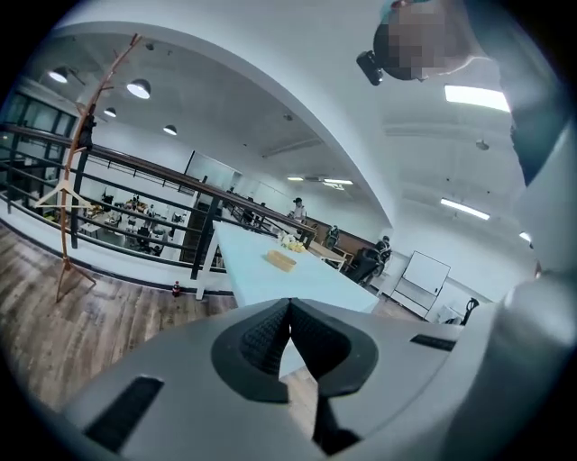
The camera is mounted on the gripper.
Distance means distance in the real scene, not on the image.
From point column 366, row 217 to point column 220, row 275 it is 493 cm.
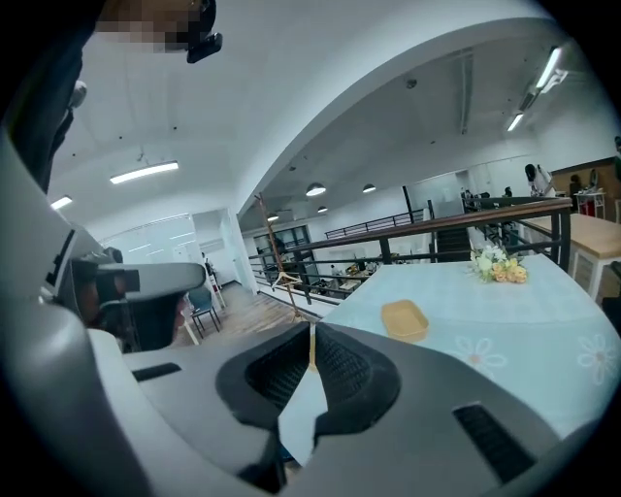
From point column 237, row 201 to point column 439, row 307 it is 391 cm.
